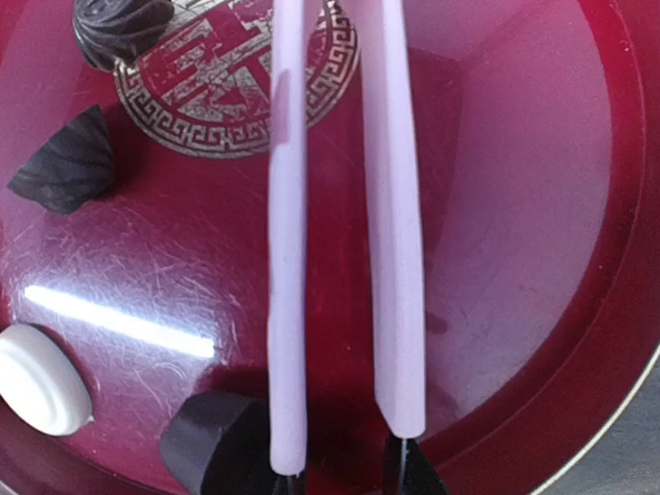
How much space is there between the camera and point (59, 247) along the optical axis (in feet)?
0.29

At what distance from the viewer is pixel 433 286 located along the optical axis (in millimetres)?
98

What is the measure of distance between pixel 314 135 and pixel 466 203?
1.73 inches

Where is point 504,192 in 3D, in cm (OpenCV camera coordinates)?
(4.9, -1.5, 9.7)

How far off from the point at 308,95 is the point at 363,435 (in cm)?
9.4

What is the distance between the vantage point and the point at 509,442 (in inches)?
3.78

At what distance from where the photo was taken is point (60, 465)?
0.285ft

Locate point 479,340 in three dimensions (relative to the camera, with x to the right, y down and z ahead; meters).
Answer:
(0.042, 0.027, 0.100)

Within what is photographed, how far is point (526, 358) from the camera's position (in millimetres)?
102

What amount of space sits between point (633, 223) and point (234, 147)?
128 millimetres

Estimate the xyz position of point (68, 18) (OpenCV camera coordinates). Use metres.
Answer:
(-0.083, -0.071, 0.083)

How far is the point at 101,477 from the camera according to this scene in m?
0.09

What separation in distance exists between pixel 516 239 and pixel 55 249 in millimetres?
133

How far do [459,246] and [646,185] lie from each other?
0.250ft

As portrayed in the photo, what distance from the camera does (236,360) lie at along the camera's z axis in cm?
9.5

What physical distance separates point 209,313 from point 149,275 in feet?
0.06

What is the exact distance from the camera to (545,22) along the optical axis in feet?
0.31

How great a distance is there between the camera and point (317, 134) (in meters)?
0.09
